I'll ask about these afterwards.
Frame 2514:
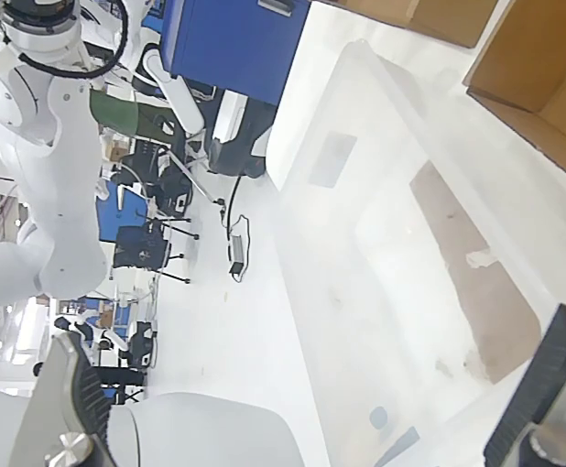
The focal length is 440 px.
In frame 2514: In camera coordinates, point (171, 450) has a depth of 41.9 cm.
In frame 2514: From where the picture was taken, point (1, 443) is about 35.9 cm away.
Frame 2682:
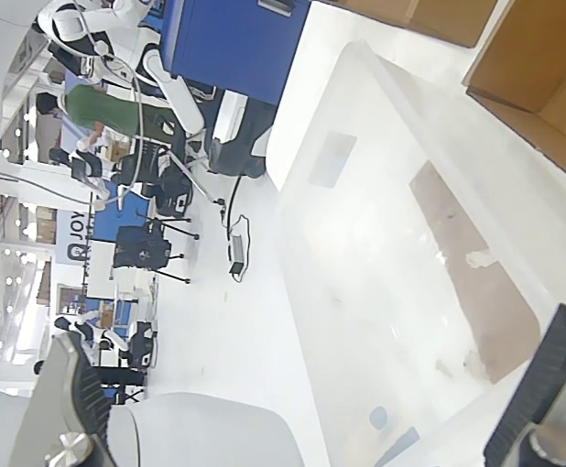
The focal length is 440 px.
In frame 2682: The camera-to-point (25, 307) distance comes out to 525.0 cm.
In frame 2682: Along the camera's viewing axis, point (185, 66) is 140.0 cm out.
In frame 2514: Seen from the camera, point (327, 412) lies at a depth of 30.3 cm.
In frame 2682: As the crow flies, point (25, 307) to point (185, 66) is 496.6 cm.
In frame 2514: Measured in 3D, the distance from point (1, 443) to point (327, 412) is 29.6 cm.
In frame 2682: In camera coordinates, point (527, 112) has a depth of 29.8 cm.
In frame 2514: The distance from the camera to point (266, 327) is 238.2 cm.
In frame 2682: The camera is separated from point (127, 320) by 422.9 cm.
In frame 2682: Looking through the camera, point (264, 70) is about 148.0 cm away.
